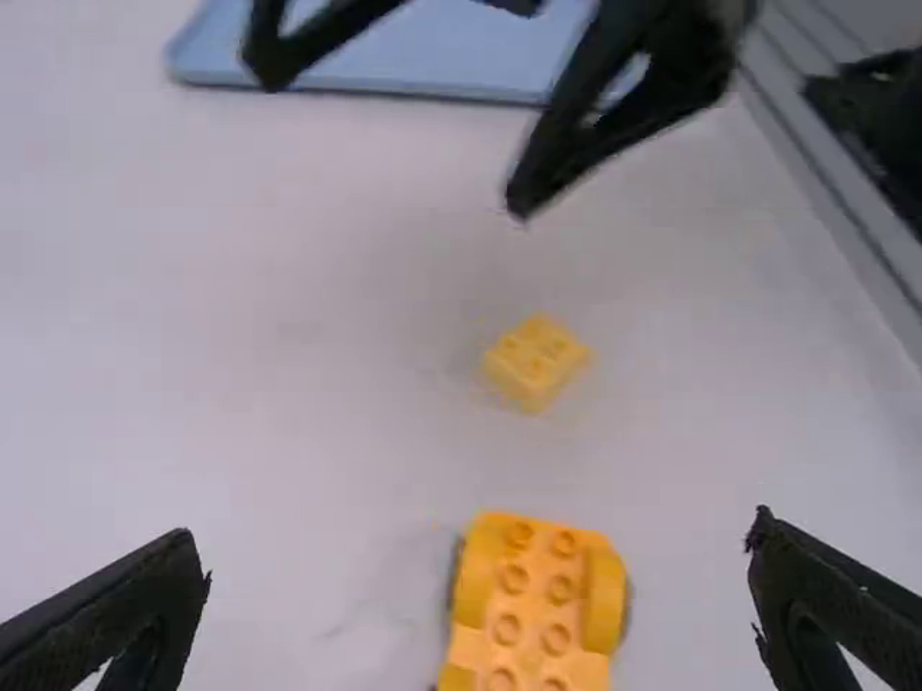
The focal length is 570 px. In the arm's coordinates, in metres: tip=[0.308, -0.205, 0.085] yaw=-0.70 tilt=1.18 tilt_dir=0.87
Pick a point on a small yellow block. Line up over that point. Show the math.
Small yellow block: at (535, 363)
Where the gripper would land: (474, 682)
Offset right in the image ≈ 0.027 m
Offset up in the image ≈ 0.130 m
Image right, in the arm's axes = (cos(yaw), sin(yaw)) = (cos(-0.70), sin(-0.70)) = (0.765, -0.644)
Image up, in the arm's axes = (-sin(yaw), cos(yaw)) = (0.644, 0.765)
Move = offset right × image right + offset up × image up = 0.027 × (0.765, -0.644) + 0.130 × (0.644, 0.765) = (0.104, 0.082) m
Target = tip + move = (0.308, -0.205) + (0.104, 0.082) = (0.412, -0.123) m
Length of the move = √(0.104² + 0.082²) = 0.132 m
Lined up before the move (within 0.02 m)? 0.132 ≥ 0.02, so no
